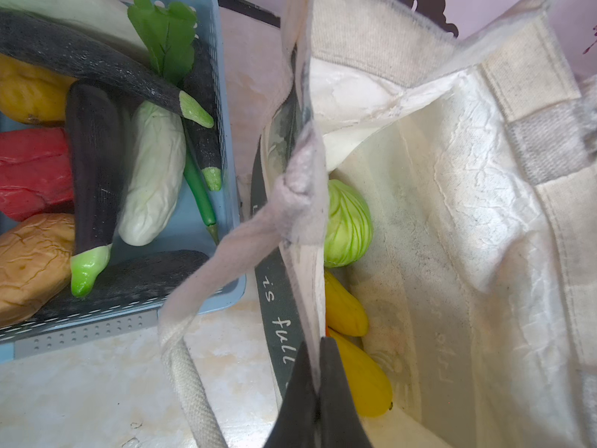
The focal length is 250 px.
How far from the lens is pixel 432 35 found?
10.1 centimetres

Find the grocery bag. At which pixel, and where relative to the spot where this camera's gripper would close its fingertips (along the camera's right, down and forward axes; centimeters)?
(456,232), offset (11.4, -4.1, 8.6)

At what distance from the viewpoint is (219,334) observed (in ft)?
0.91

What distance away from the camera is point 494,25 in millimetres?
102

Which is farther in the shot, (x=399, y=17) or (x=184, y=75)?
(x=184, y=75)

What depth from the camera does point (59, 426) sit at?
236mm

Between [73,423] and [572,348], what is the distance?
38.1cm

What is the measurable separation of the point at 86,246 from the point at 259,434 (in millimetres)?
238

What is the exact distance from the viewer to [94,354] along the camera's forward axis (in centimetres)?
24.8

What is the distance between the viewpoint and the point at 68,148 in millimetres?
206

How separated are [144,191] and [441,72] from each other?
244 mm

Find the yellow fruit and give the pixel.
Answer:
(359, 383)

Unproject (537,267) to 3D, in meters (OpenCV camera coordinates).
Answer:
(0.148, 0.025, 0.146)

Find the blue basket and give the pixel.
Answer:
(87,317)

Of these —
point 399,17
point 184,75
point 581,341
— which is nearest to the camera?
point 399,17

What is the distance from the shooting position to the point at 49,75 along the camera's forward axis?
21.7 centimetres

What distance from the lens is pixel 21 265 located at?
193 millimetres

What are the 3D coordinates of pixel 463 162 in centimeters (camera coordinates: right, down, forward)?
(10.8, -3.7, 15.5)

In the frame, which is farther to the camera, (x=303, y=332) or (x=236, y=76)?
(x=236, y=76)

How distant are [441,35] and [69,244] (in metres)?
0.28
